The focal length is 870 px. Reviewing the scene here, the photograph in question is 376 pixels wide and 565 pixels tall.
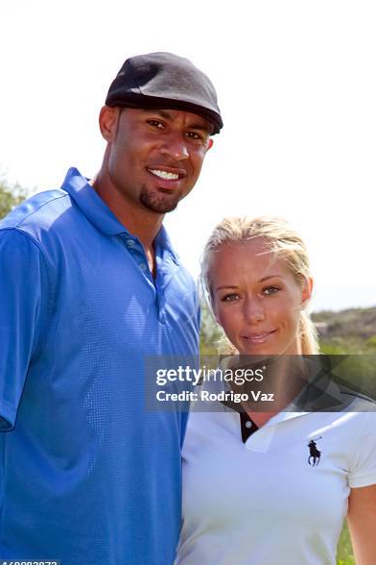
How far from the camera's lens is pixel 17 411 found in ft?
8.59

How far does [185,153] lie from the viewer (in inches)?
125

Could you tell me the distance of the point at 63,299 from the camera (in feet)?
8.54

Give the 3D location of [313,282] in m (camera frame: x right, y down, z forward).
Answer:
(0.50, 0.00, 3.50)

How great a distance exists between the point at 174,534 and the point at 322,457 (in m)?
0.58

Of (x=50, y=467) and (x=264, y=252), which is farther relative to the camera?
(x=264, y=252)

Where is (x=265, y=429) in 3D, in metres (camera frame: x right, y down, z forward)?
(0.28, 0.53, 3.12)

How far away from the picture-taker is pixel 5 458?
104 inches

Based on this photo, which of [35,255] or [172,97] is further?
[172,97]

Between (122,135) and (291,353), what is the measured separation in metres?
1.07

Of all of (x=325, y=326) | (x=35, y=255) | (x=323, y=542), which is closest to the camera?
(x=35, y=255)

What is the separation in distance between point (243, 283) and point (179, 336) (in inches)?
14.7

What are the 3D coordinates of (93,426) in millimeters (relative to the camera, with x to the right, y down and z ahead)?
(-290, 440, 2667)

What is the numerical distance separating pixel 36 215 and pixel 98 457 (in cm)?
76

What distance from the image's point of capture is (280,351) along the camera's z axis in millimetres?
3356

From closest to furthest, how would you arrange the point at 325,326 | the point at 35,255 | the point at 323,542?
the point at 35,255 < the point at 323,542 < the point at 325,326

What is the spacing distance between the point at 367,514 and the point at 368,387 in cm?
106

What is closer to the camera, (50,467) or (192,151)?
(50,467)

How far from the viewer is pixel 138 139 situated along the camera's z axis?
314 centimetres

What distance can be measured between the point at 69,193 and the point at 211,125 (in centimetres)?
64

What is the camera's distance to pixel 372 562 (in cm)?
317

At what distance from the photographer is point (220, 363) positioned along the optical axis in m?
3.56

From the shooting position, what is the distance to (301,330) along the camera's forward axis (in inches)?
138
